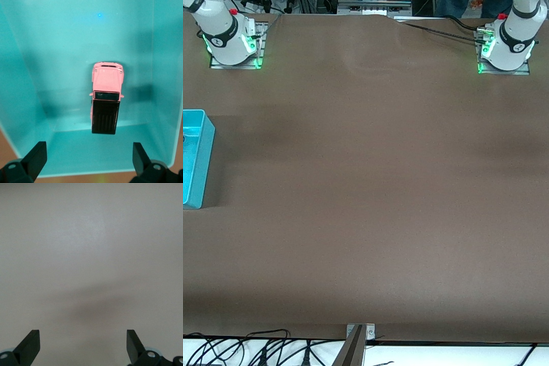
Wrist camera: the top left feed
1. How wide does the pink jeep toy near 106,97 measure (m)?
0.045 m
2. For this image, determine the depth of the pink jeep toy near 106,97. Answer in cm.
23.7 cm
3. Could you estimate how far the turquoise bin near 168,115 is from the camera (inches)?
8.5 in
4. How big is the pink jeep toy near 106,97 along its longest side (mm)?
123 mm
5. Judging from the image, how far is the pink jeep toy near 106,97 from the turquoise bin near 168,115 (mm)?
95 mm
